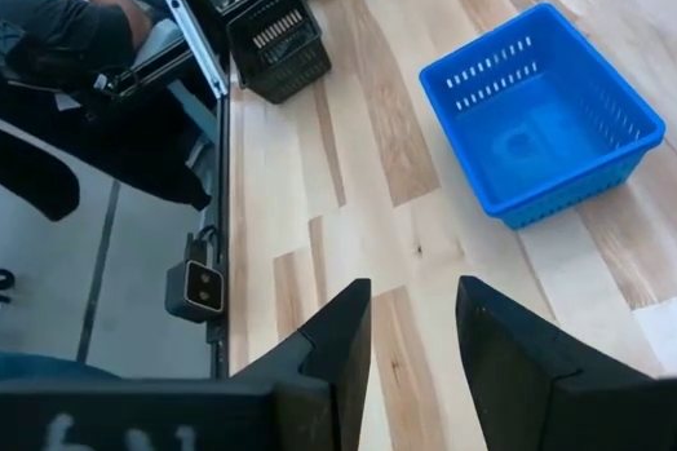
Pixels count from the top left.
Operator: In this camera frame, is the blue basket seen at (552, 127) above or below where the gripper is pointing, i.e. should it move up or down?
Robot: up
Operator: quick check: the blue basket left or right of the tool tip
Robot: right
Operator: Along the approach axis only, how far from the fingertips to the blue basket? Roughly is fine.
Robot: approx. 25 centimetres
